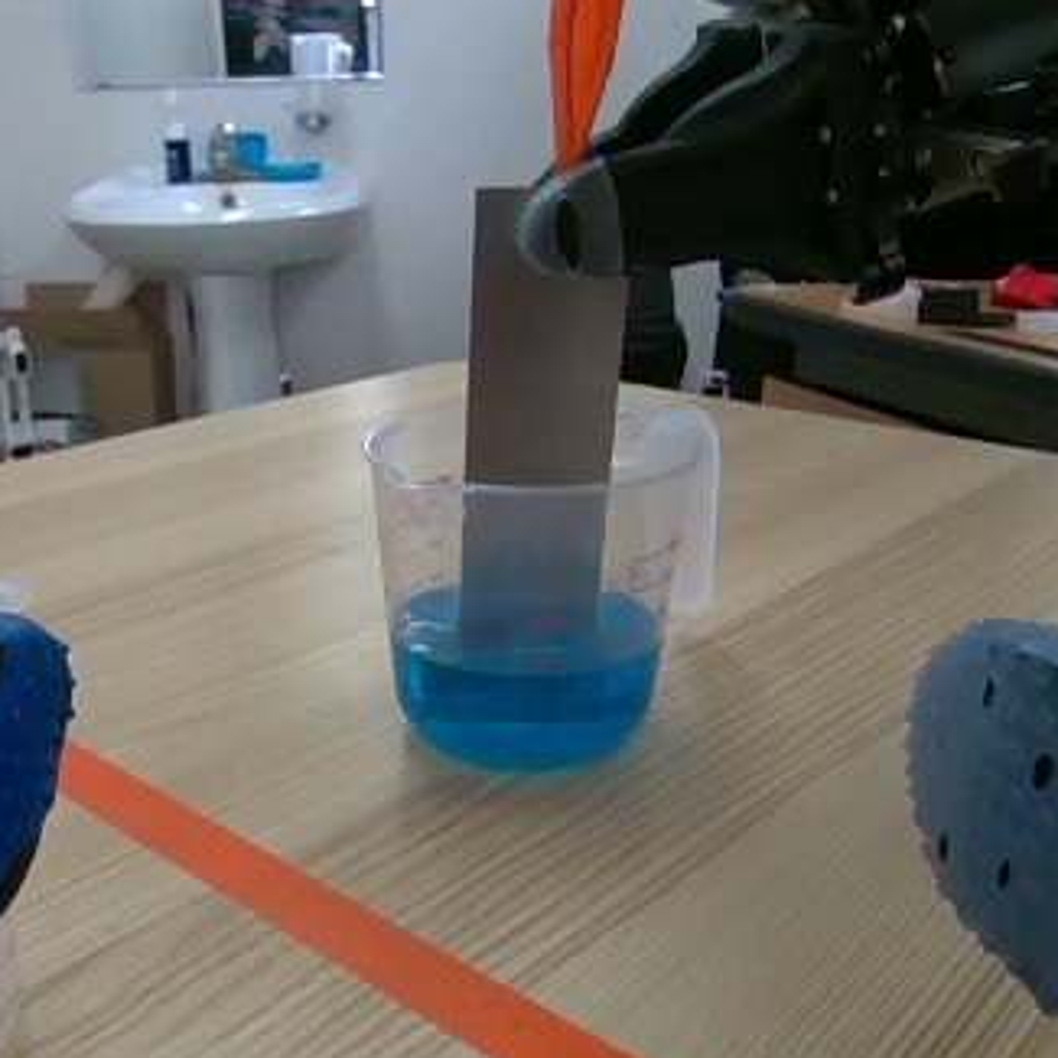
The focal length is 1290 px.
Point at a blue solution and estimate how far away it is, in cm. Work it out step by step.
Position in the image: (548, 701)
Edge pixels: (397, 675), (654, 685)
Apparent span = √((654 - 397)² + (685 - 675)²) = 257 px
True span ≈ 7.3 cm
Depth = focal length · true span / apparent span = 1290 · 7.3 / 257 = 36.6 cm
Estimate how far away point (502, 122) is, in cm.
256.6
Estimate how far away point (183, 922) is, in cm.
30.1
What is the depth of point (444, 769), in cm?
36.7
